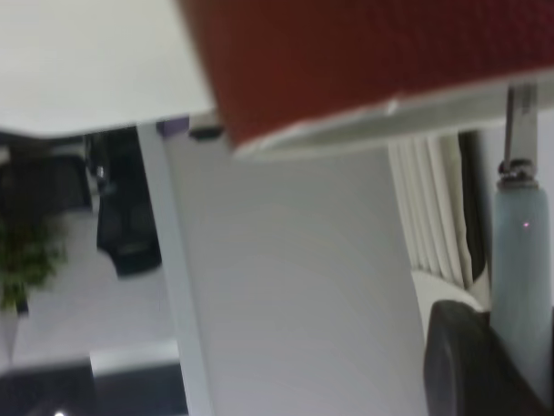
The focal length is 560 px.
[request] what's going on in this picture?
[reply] it's a blurry, tilted indoor view with a red and white object up top, a metal utensil with a pale blue handle by a dark gripper finger, and a grey surface, a plant and dark furniture behind.
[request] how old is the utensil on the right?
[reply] i can't tell its age from a photo.
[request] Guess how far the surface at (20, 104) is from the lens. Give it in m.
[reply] 0.43
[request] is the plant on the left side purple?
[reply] no, the plant on the left looks green.
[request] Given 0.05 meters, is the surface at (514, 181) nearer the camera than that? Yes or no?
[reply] no
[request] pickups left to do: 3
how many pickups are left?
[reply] 3 pickups
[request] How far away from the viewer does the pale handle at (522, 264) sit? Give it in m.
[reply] 0.11
